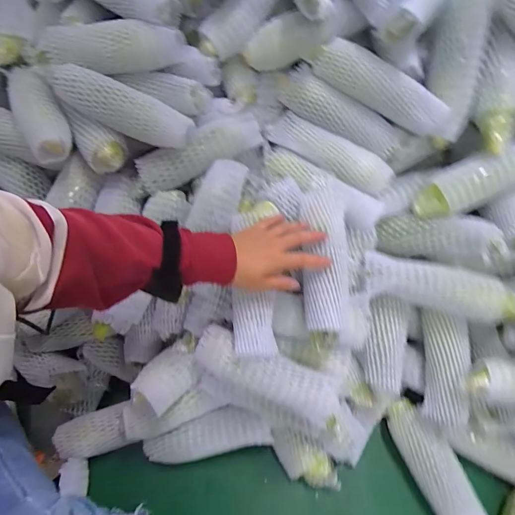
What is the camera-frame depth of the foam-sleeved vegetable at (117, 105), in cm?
57.9
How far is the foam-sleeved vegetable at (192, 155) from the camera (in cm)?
63.0
